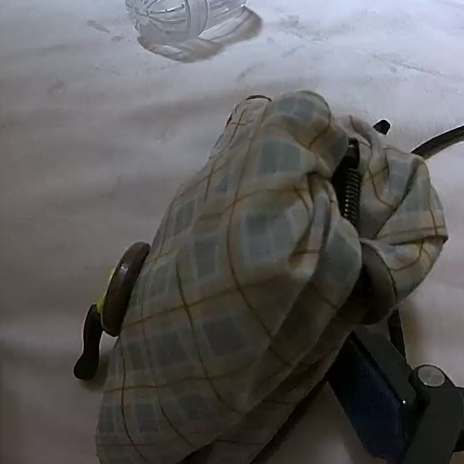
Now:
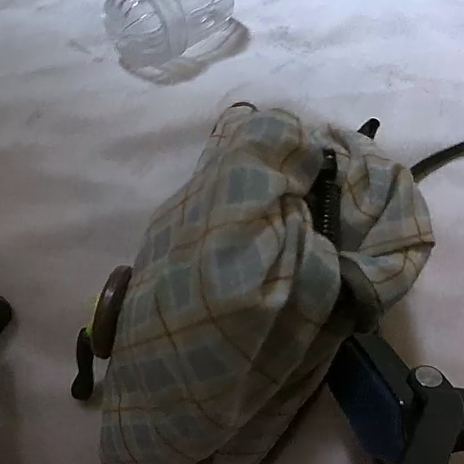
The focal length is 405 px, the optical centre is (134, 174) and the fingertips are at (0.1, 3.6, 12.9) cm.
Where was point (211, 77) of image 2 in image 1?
[227, 57]
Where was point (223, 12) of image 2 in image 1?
[237, 0]
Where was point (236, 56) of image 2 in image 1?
[250, 40]
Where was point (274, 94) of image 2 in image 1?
[287, 75]
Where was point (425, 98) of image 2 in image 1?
[426, 85]
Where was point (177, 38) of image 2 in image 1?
[197, 18]
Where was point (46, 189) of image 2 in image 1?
[69, 152]
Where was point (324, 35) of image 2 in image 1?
[331, 26]
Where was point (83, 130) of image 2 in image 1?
[104, 100]
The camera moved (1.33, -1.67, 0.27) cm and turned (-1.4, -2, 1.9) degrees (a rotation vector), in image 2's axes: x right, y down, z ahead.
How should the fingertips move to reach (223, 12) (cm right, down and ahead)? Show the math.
Same point in image 1: (237, 0)
Lens distortion: too large to triangulate
Depth by eye ~ 18.6 cm
Right of the camera ~ 4.4 cm
Down from the camera ~ -8.0 cm
From the fingertips = (right, down, depth) - fingertips = (4.4, -8.0, 18.6) - (0.1, 3.6, 12.9) = (4.3, -11.6, 5.7) cm
Between the fingers? no
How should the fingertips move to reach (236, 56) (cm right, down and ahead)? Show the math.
Same point in image 1: (250, 40)
Lens distortion: too large to triangulate
Depth by eye ~ 17.5 cm
Right of the camera ~ 4.7 cm
Down from the camera ~ -5.4 cm
From the fingertips = (right, down, depth) - fingertips = (4.7, -5.4, 17.5) - (0.1, 3.6, 12.9) = (4.6, -9.0, 4.6) cm
Between the fingers? no
